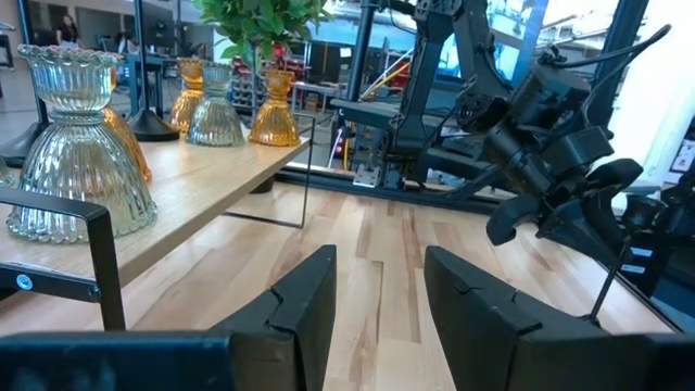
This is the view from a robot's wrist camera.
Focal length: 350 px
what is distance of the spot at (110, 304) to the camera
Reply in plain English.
The spot at (110, 304) sits 184 mm from the camera.
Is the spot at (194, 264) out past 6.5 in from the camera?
Yes
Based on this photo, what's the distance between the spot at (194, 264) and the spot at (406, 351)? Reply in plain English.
The Euclidean distance from the spot at (194, 264) to the spot at (406, 351) measures 251 mm.
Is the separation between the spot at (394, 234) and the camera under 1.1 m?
Yes
